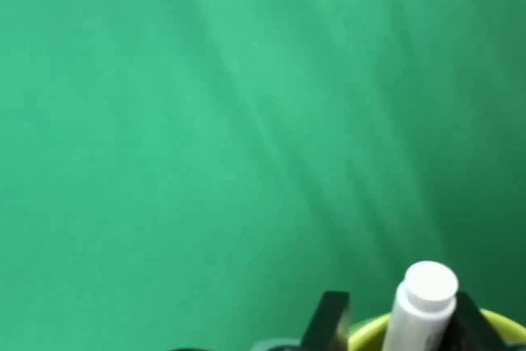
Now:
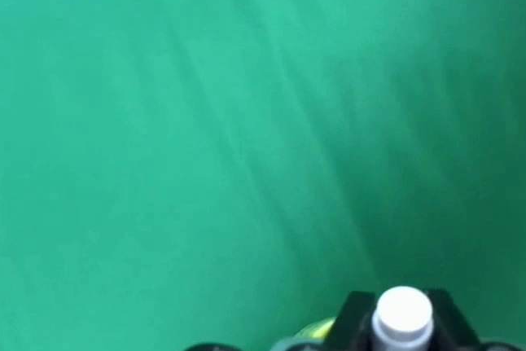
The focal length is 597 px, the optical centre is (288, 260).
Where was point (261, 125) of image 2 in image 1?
[277, 46]
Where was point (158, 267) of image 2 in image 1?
[131, 250]
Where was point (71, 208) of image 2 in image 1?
[10, 168]
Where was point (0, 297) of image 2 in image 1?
out of view
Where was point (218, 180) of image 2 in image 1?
[216, 124]
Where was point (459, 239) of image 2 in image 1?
out of view
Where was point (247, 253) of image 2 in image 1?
[258, 228]
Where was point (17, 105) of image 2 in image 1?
out of view
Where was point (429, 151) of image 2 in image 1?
[522, 76]
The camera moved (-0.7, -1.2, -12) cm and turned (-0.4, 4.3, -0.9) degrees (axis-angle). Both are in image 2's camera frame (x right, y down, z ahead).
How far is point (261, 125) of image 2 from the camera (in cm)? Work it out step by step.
In image 1: (277, 46)
Lens distortion: small
With the camera's turn undone = (277, 46) rotated by (0.4, -4.3, 0.9) degrees = (235, 40)
Disparity in y = 40 - 125 = -85 px
Pixels from centre = 40 - 260 = -220 px
Depth = (focal length · move down - pixels from centre · move ahead) / disparity = (597 · (-1.2) - (-220) · (-12)) / (-85) = (-716.4 - 2640) / (-85) = -3356.4 / (-85) = 39.5 cm
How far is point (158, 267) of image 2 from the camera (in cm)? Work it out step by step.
In image 1: (131, 250)
Lens distortion: small
With the camera's turn undone = (131, 250) rotated by (0.4, -4.3, 0.9) degrees = (82, 243)
Disparity in x = 82 - 158 = -76 px
Pixels from centre = 82 - 288 = -206 px
Depth = (focal length · move right - pixels from centre · move ahead) / disparity = (597 · (-0.7) - (-206) · (-12)) / (-76) = (-417.9 - 2472) / (-76) = -2889.9 / (-76) = 38.0 cm
